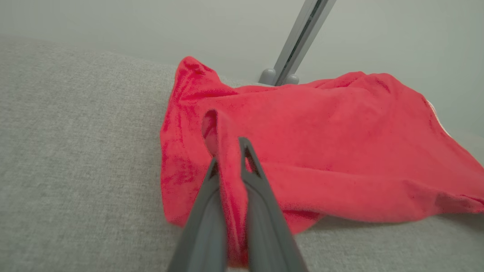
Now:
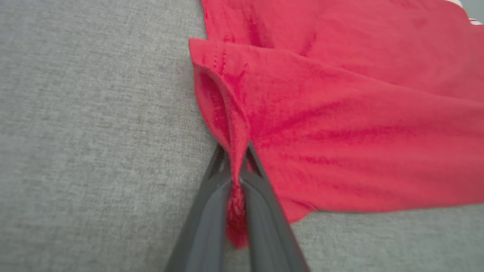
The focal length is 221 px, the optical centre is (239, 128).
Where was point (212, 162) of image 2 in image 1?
moved
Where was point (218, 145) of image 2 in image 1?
moved
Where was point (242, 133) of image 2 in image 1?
moved
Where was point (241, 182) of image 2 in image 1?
moved
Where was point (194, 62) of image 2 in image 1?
moved
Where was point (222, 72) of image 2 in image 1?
moved
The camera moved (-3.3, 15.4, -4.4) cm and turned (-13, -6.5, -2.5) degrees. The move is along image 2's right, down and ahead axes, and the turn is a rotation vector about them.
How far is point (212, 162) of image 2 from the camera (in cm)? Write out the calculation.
Same point in image 1: it moved, so can't triangulate
Estimated depth ≈ 8.7 cm
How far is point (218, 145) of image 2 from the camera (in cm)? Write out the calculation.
Same point in image 1: it moved, so can't triangulate
Estimated depth ≈ 9.6 cm
